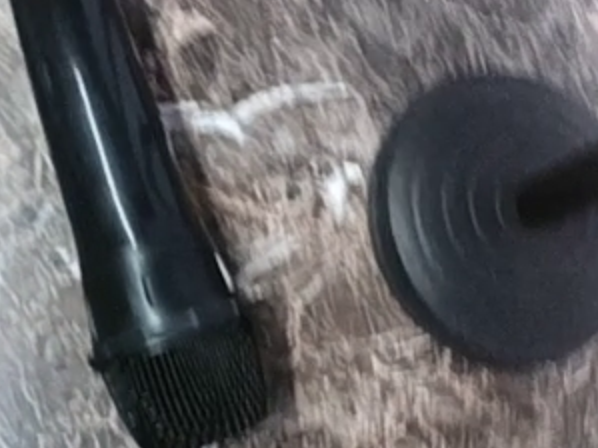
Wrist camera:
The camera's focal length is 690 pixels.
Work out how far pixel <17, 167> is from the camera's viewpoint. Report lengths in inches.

8.6 inches

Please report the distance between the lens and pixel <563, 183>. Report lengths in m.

0.202 meters

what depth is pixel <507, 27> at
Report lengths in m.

0.267 meters

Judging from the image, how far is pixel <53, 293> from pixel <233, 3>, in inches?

4.8 inches

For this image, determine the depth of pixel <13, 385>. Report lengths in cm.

20.4 centimeters

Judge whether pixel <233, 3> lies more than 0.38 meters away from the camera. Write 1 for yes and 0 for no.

0

